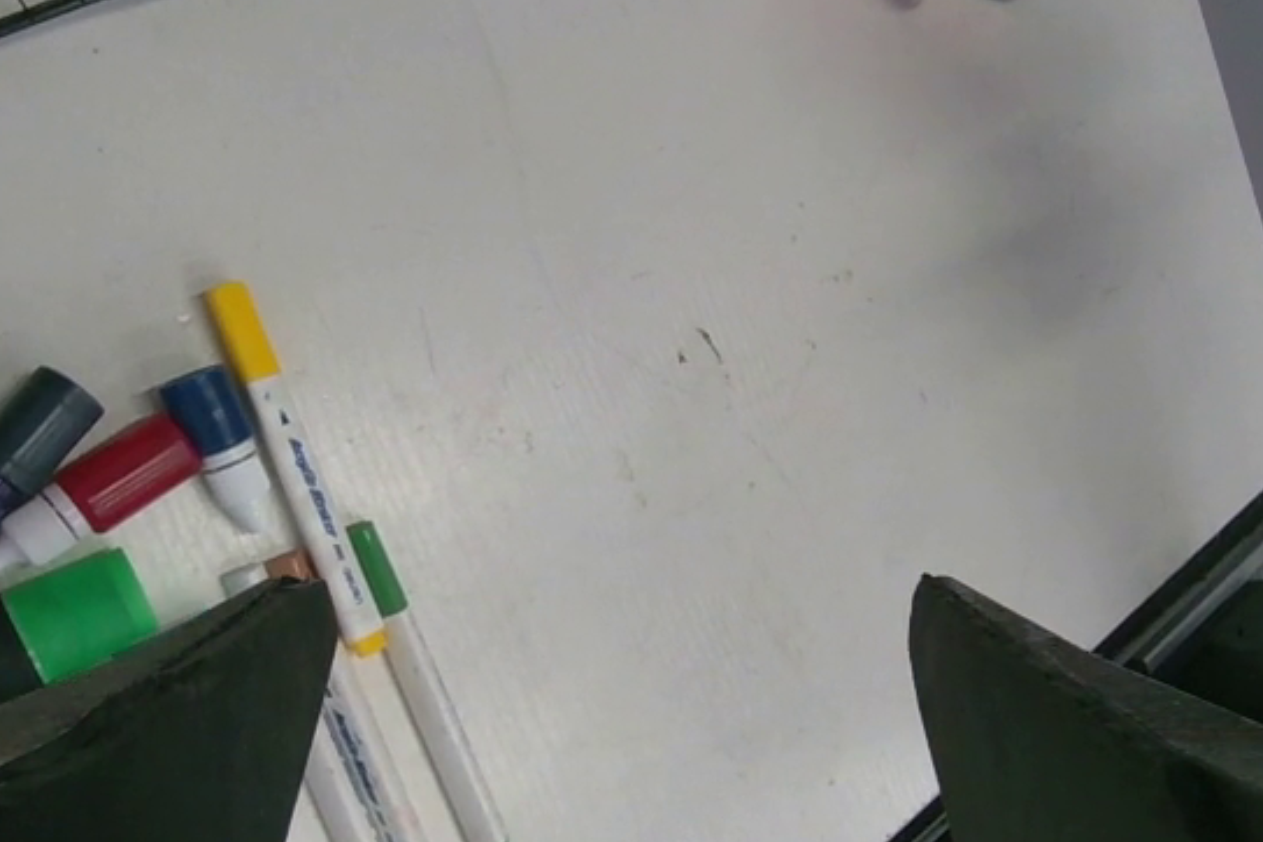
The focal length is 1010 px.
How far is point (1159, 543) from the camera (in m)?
0.582
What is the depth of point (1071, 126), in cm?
56.6
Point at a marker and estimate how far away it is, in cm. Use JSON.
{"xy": [410, 661], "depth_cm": 32.7}
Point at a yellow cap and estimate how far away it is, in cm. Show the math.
Position in the image: (231, 303)
Endpoints: (222, 284), (261, 378)
Size in pixels = √((261 − 222)² + (378 − 284)²) = 102 px
Real size ≈ 3.1 cm
Depth = focal length × real size / size in pixels = 1010 × 3.1 / 102 = 30.7 cm
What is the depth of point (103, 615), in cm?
27.3
